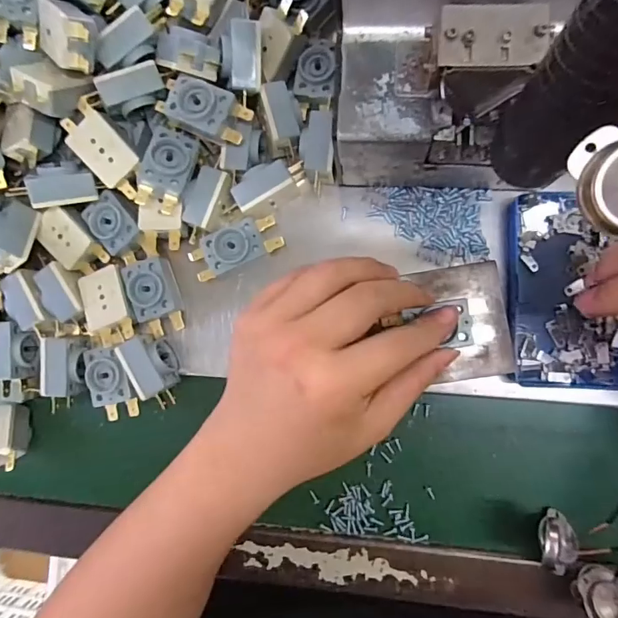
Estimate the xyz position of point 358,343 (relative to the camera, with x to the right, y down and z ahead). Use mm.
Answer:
(23, 16, 206)

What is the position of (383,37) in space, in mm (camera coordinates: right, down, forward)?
(35, -128, 210)

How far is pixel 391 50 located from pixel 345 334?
0.135 metres

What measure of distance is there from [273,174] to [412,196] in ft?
0.287

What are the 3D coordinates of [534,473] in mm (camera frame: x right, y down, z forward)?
(149, 109, 298)

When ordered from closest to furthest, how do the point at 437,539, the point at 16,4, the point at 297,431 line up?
the point at 297,431 < the point at 16,4 < the point at 437,539

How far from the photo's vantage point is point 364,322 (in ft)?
0.693

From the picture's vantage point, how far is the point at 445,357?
0.238 meters

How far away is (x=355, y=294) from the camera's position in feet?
0.711

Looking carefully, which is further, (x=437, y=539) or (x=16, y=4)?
(x=437, y=539)

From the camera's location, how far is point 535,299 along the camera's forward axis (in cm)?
27.0

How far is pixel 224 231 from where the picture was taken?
27.7 cm

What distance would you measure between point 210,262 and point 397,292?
0.121 meters

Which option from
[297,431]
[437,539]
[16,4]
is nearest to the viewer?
[297,431]

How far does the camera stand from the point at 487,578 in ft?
0.943

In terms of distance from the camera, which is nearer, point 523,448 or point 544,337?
point 544,337

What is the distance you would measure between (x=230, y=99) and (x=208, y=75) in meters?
0.020

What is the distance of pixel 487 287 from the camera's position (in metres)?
0.251

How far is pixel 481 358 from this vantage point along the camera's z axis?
0.252 meters

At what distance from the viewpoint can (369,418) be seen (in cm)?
23.0

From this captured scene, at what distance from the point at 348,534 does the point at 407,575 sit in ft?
0.150

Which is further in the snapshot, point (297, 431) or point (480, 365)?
point (480, 365)

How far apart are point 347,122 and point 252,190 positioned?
82 mm
